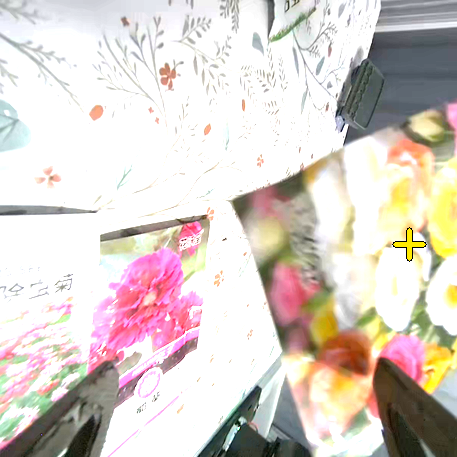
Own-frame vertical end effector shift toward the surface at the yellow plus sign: up
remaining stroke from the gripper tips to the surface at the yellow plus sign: 1.7 cm
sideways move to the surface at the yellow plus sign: right by 6.0 cm
